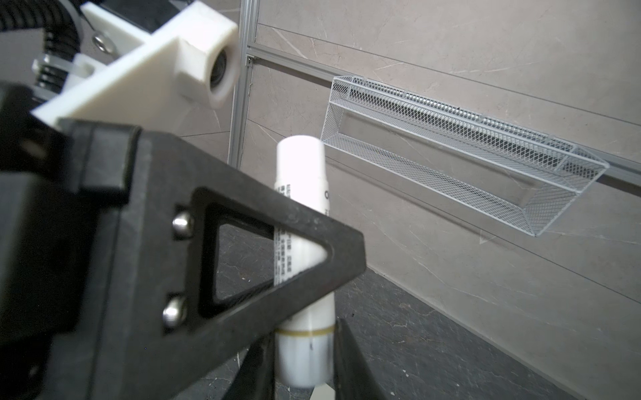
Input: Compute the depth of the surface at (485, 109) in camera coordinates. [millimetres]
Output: 450 mm
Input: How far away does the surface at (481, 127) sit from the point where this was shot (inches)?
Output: 17.3 in
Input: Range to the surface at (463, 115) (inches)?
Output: 17.6 in
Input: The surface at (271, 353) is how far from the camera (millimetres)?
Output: 75 mm
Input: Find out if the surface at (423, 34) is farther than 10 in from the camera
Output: yes
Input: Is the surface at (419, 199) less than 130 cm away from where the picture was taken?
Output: yes
